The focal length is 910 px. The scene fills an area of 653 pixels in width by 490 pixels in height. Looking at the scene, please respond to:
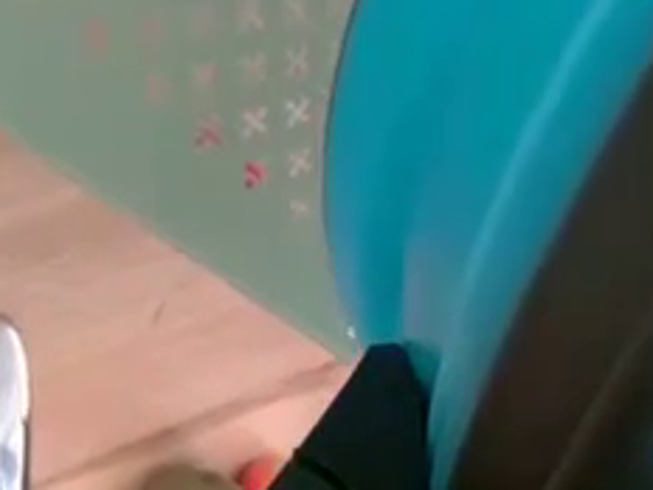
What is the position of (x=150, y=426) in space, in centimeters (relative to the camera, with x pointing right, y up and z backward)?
(-7.6, -7.8, -39.8)

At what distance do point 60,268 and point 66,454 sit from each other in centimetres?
8.3

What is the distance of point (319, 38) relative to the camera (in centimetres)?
19.3

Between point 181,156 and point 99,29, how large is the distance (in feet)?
0.102

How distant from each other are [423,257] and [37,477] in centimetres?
31.7

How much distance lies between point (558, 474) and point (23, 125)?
129 millimetres

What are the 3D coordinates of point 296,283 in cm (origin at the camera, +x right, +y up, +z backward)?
(-0.7, -0.9, -21.3)

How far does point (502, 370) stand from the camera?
0.215ft

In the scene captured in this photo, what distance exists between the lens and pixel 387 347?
10.4 centimetres

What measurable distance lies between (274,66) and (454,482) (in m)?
0.133

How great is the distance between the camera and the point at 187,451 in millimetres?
414

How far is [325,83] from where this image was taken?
0.648 ft

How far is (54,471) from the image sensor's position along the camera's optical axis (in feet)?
1.237

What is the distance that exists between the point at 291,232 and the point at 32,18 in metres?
0.075

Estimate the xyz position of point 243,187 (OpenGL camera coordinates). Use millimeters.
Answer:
(-18, 12, -195)

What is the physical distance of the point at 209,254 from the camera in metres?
0.196

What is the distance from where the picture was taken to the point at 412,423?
3.27 inches

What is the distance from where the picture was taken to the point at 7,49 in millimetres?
156
